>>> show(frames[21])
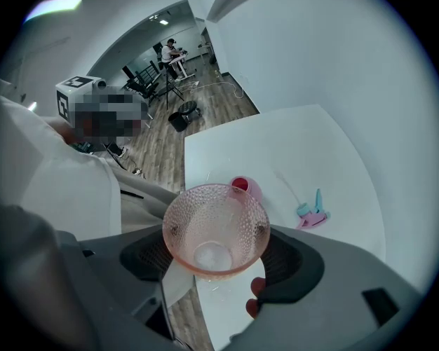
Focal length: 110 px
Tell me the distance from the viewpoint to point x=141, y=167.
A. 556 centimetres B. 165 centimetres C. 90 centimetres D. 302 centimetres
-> B
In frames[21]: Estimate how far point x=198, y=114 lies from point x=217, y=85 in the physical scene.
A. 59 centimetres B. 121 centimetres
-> B
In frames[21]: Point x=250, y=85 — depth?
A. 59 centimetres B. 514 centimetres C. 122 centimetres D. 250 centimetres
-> C
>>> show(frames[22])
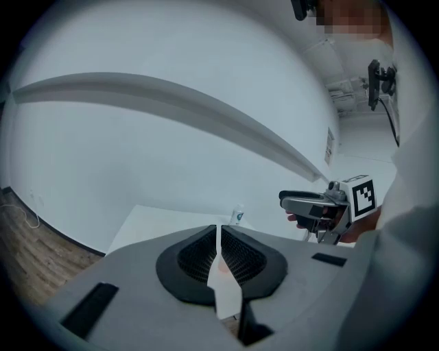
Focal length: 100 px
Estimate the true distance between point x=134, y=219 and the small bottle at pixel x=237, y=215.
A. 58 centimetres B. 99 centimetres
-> A
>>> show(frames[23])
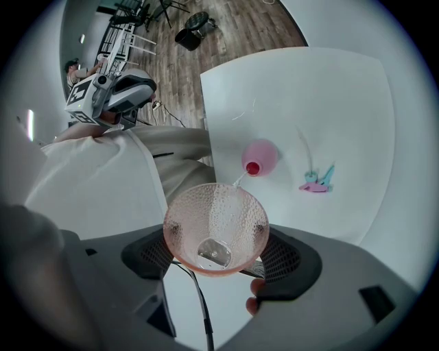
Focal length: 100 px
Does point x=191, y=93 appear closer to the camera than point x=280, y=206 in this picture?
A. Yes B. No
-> B
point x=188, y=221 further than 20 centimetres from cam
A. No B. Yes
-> A
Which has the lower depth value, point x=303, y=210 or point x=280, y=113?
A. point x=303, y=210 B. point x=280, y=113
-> B
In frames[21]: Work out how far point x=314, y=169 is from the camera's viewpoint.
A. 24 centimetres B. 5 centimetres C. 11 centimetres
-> A
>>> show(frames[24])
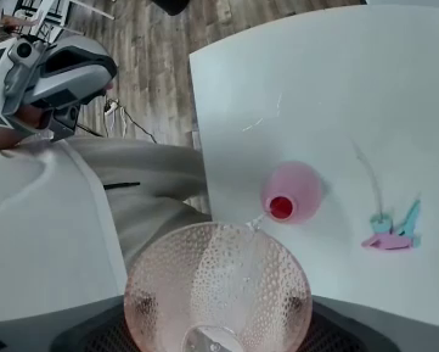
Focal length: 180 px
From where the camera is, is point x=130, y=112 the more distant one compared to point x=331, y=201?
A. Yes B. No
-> A
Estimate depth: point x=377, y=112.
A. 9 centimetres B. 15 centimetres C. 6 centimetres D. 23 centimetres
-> D
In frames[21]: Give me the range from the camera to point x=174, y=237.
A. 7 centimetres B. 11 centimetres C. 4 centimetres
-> A
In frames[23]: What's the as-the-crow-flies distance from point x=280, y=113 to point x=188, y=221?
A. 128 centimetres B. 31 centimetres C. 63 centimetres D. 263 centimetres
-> B
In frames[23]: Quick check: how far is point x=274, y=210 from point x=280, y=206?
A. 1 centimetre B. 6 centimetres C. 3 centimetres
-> C
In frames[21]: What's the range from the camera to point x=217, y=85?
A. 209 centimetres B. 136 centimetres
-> A
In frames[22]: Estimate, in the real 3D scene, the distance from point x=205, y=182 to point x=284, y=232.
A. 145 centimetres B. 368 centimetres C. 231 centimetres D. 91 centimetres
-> A
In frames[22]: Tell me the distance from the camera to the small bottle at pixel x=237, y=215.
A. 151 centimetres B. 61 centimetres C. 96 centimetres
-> B
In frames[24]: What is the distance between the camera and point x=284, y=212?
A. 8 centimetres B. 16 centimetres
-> B
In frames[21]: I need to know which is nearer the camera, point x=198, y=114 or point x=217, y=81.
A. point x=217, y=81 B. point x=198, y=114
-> B
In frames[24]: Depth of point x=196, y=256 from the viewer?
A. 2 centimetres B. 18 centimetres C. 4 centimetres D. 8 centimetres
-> D
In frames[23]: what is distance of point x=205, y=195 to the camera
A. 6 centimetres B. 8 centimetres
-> B
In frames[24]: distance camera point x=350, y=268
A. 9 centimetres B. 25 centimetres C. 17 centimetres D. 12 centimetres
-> B
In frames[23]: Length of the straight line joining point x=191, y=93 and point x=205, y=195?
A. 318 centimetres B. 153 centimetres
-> B
